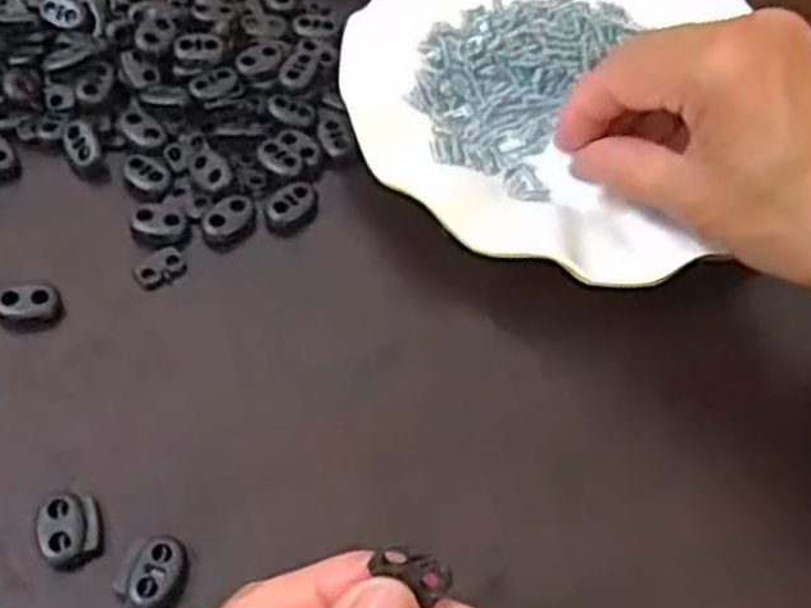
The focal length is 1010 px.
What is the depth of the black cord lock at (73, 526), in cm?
30.1
